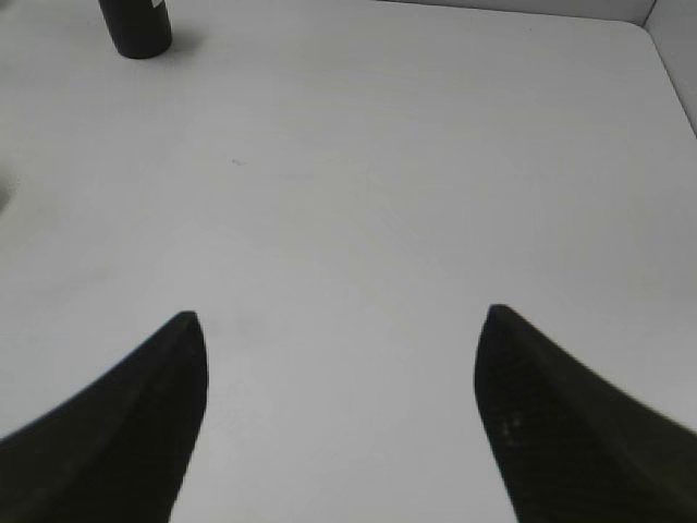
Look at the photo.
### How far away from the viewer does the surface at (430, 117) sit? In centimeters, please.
It's 49.0 centimeters away.

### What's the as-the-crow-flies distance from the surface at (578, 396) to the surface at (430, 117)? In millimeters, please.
Estimated: 432 millimeters.

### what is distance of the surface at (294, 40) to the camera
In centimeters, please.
About 55.8 centimeters from the camera.

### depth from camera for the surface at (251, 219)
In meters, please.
It's 0.412 meters away.

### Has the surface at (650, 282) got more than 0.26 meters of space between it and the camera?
yes

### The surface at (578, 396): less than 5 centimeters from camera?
no

